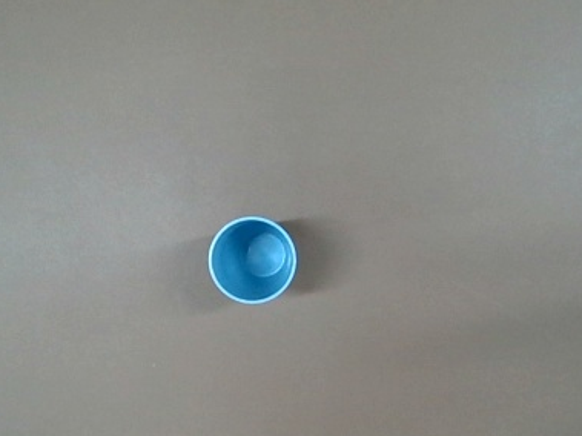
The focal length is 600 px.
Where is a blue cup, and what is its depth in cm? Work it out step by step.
Position in the image: (251, 254)
Endpoints: (252, 217), (252, 303)
Size in pixels = 303 − 217 = 86 px
True size ≈ 8.1 cm
Distance from the camera = focal length × true size ÷ size in pixels = 600 × 8.1 ÷ 86 = 56.5 cm
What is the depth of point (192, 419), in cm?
65.8
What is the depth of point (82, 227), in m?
0.63
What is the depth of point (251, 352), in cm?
64.8
